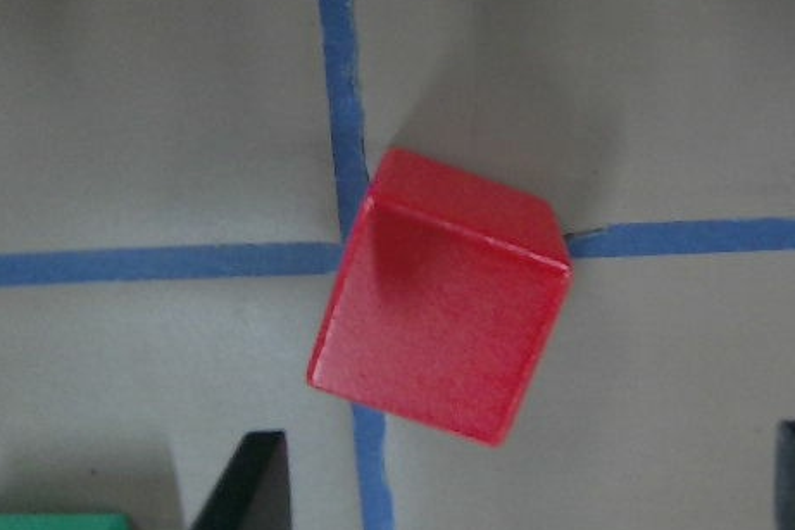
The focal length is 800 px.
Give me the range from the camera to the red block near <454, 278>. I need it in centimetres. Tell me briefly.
The distance between the lens and the red block near <454, 278> is 18.0 centimetres.
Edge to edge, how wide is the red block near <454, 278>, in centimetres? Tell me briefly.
Width-wise, the red block near <454, 278> comes in at 4.9 centimetres.
